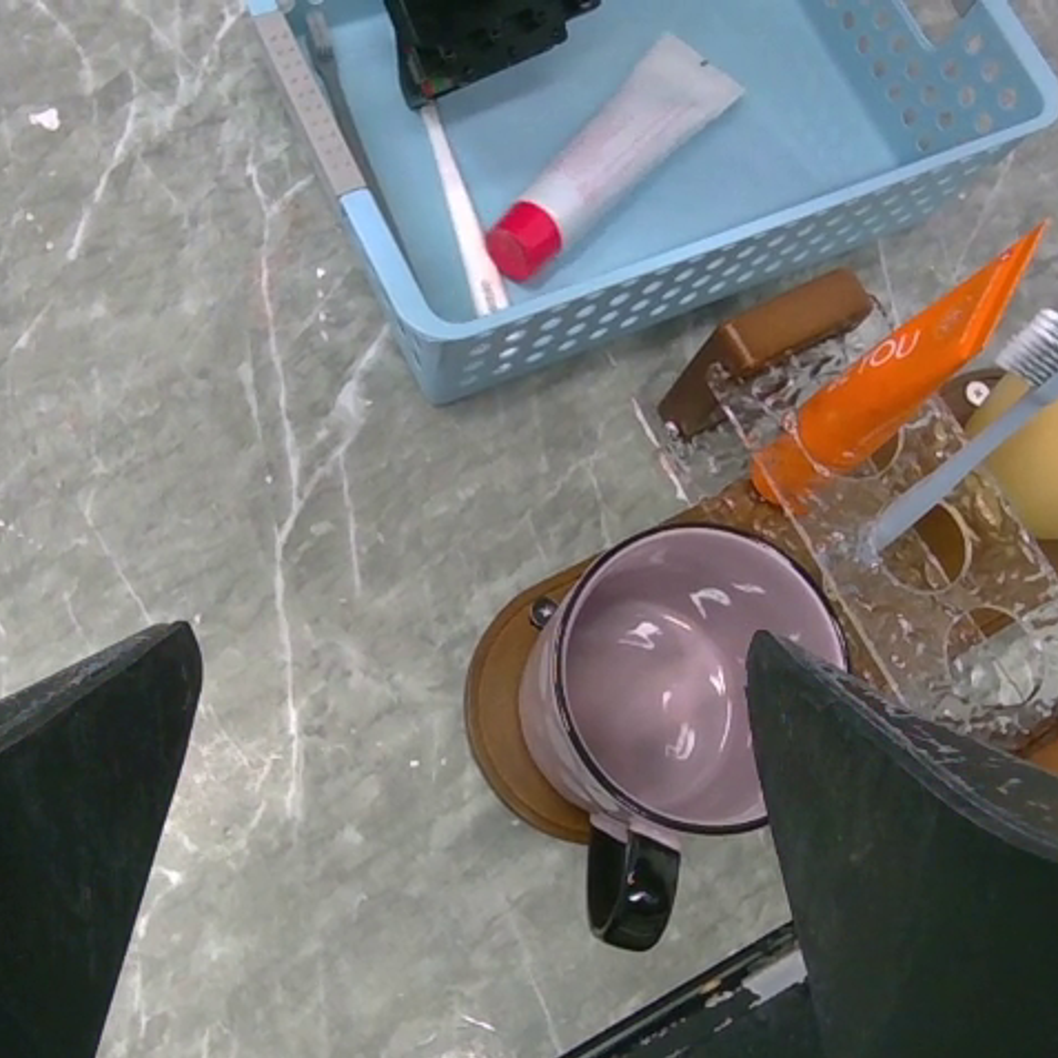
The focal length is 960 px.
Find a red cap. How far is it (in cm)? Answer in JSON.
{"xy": [524, 240], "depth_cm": 39.7}
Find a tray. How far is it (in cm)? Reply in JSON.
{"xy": [502, 710], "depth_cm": 34.5}
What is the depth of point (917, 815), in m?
0.088
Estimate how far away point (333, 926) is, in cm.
34.5
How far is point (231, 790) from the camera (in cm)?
35.1
